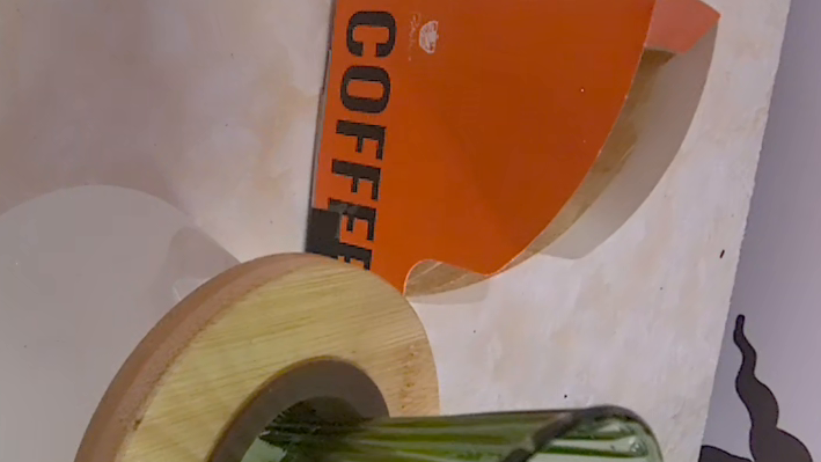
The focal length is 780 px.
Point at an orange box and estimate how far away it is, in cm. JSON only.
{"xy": [484, 123], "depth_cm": 23.9}
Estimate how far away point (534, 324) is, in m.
0.428
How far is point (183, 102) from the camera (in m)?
0.246
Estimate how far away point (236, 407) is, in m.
0.151
